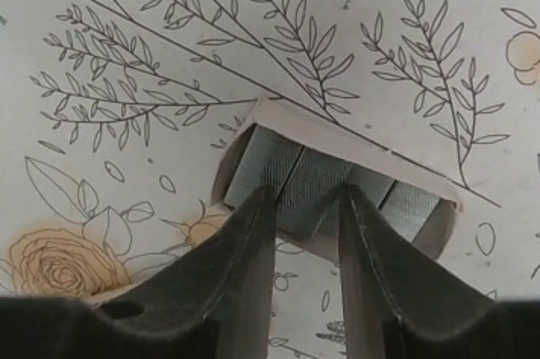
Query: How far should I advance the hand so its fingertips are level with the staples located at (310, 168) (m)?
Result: 0.009m
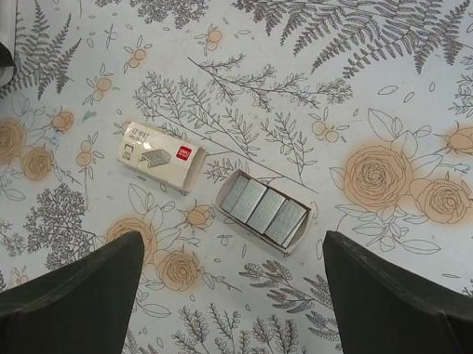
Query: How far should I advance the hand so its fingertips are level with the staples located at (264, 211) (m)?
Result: 0.056m
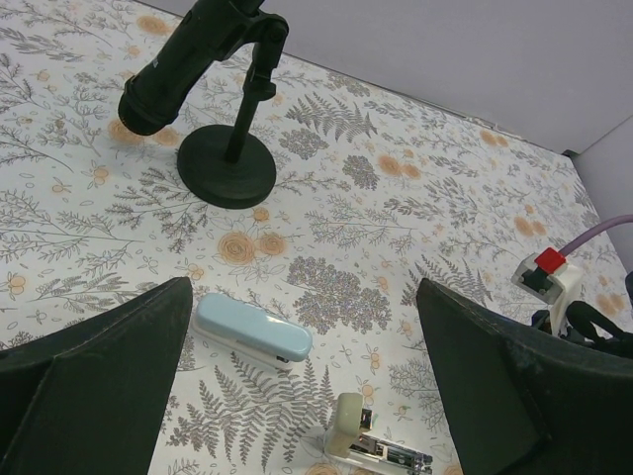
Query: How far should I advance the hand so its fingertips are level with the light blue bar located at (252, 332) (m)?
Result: 0.068m
